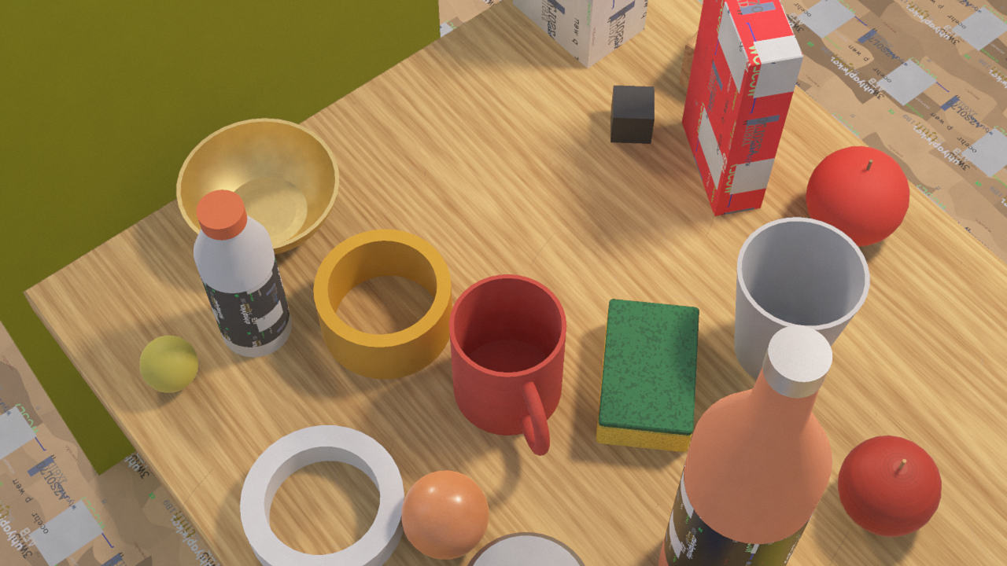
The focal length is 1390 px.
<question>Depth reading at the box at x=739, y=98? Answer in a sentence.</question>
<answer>Seen from the camera, the box at x=739, y=98 lies at a depth of 93.7 centimeters.</answer>
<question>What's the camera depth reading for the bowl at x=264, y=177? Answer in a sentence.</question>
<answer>Relative to the camera, the bowl at x=264, y=177 sits at a depth of 106.9 centimeters.</answer>
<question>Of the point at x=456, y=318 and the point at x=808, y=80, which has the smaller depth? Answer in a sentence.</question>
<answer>Weighing the point at x=456, y=318 against the point at x=808, y=80 for camera distance, the nearer is the point at x=456, y=318.</answer>
